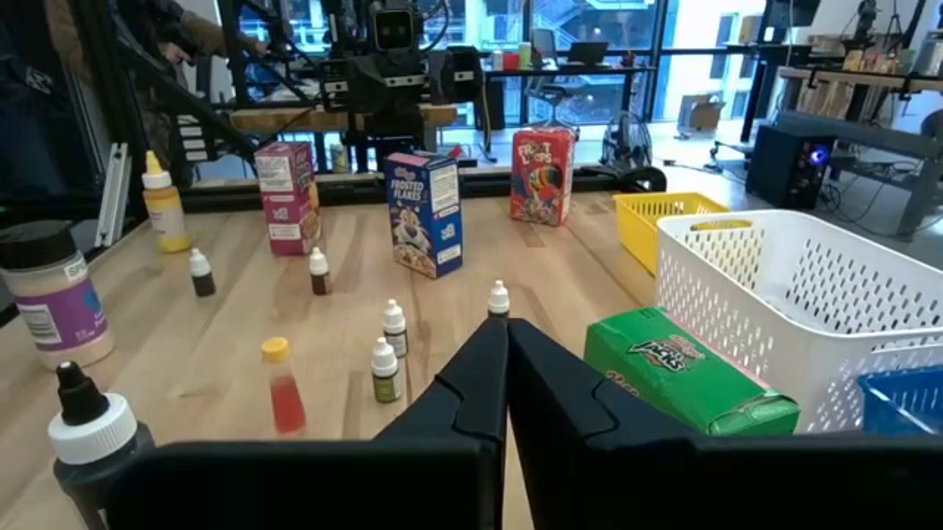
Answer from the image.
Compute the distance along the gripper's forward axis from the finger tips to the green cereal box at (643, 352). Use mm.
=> The green cereal box at (643, 352): 65 millimeters.
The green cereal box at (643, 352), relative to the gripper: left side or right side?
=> Hmm, right.
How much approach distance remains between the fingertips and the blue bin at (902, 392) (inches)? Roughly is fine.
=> Approximately 5 inches.
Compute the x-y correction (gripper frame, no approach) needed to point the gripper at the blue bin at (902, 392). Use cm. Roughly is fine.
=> It's 24 centimeters right and 11 centimeters down.
